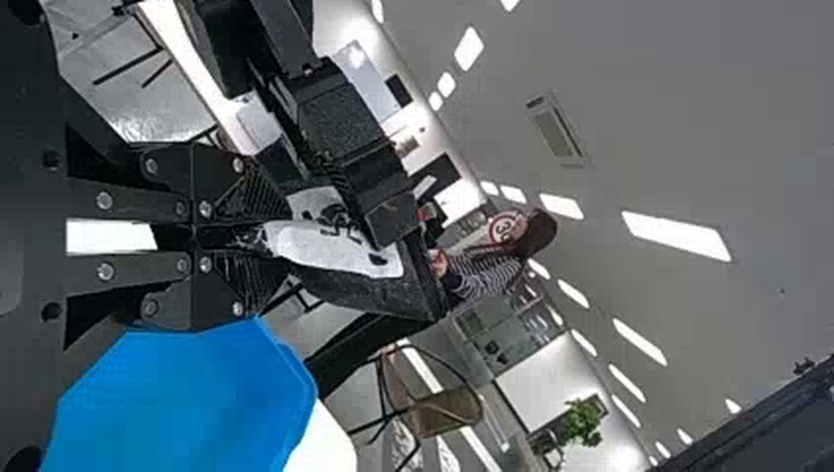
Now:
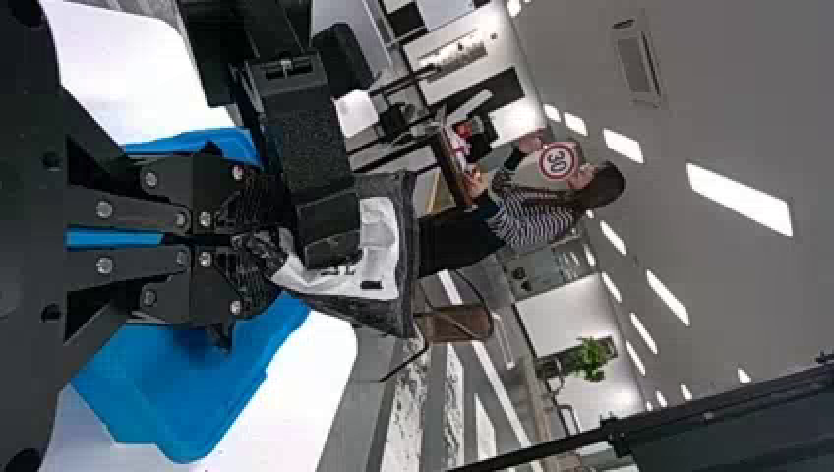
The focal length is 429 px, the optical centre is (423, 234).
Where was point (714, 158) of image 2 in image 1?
[643, 201]
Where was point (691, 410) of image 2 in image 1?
[701, 450]
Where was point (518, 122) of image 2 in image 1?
[462, 201]
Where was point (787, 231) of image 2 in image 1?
[725, 256]
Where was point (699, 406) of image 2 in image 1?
[707, 444]
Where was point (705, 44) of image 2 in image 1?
[608, 108]
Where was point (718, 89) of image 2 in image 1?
[630, 143]
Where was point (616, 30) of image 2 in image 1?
[531, 108]
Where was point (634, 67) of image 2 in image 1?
[554, 136]
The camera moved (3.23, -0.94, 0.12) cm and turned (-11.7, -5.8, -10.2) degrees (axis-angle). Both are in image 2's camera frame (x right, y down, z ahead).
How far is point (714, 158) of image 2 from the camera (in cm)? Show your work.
Match in image 1: (643, 201)
Lens distortion: small
Without the rotation = (643, 201) rotated by (11.7, 5.8, 10.2) degrees = (719, 154)
Parallax in x = 719 - 714 = 5 px, too small to triangulate
Depth ≈ 334.4 cm
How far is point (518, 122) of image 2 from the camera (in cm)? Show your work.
Match in image 1: (462, 201)
Lens distortion: small
Without the rotation = (462, 201) rotated by (11.7, 5.8, 10.2) degrees = (522, 121)
Parallax in x = 522 - 518 = 4 px, too small to triangulate
Depth ≈ 712.4 cm
